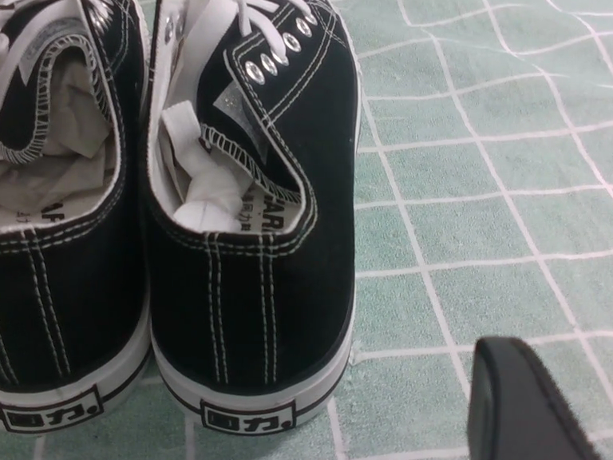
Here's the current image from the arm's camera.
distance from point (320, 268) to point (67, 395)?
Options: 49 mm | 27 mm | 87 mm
87 mm

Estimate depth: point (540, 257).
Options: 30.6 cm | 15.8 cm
30.6 cm

